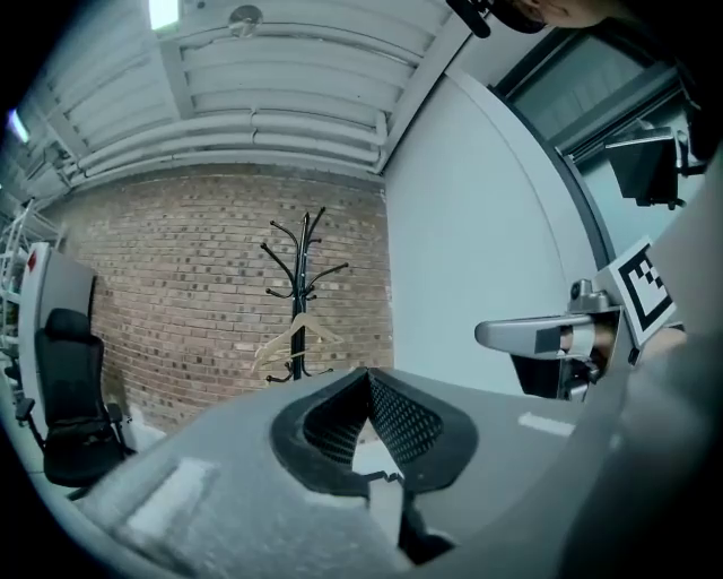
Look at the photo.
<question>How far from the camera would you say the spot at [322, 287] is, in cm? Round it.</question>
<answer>About 109 centimetres</answer>
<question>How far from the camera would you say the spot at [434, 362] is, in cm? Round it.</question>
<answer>About 76 centimetres</answer>
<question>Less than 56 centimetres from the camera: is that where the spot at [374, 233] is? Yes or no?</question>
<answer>No</answer>
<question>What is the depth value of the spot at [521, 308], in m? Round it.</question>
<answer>About 0.41 metres</answer>
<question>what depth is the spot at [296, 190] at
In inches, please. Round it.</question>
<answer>About 46 inches</answer>
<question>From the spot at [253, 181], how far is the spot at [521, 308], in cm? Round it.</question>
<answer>About 172 centimetres</answer>
